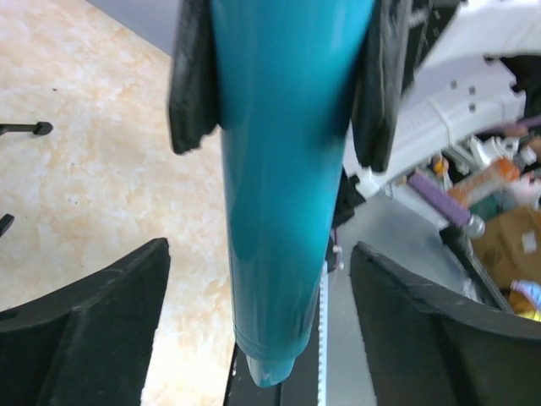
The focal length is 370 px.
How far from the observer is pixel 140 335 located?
0.371 feet

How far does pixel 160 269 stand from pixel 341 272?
1.585 feet

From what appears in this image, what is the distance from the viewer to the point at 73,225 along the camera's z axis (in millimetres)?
374

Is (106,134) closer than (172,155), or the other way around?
(106,134)

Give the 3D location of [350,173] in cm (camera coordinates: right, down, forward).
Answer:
(9.5, -3.5, 43.9)

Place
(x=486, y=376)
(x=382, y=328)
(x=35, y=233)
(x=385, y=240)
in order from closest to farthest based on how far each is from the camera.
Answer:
(x=486, y=376) < (x=382, y=328) < (x=35, y=233) < (x=385, y=240)

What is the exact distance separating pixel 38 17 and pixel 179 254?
40.0 cm

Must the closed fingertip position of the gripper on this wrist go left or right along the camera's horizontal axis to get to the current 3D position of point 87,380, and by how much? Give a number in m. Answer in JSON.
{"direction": "left", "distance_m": 0.035}

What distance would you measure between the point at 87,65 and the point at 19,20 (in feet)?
0.33

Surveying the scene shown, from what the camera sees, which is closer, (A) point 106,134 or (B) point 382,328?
(B) point 382,328

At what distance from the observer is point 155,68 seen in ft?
1.95

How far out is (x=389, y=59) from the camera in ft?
0.24

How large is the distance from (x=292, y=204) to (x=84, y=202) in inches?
14.52

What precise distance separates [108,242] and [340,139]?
0.36m

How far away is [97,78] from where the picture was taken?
0.51m

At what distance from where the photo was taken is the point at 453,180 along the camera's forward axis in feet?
3.90

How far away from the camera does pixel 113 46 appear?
22.20 inches

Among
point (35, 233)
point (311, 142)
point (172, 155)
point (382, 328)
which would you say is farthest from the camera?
point (172, 155)

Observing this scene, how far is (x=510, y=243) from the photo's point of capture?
8.989 ft

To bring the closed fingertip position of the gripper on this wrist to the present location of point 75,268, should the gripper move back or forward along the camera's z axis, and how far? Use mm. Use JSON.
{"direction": "forward", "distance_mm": 203}

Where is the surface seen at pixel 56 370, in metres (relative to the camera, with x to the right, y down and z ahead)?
(-0.040, 0.031, 0.066)

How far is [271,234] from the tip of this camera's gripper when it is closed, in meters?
0.05

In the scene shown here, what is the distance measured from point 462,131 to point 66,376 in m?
0.44

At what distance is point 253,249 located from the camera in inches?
4.17

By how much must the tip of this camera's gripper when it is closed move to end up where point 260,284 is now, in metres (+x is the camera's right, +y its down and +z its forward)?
(0.003, 0.006, -0.034)

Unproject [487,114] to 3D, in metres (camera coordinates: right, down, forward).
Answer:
(0.229, -0.094, 0.393)
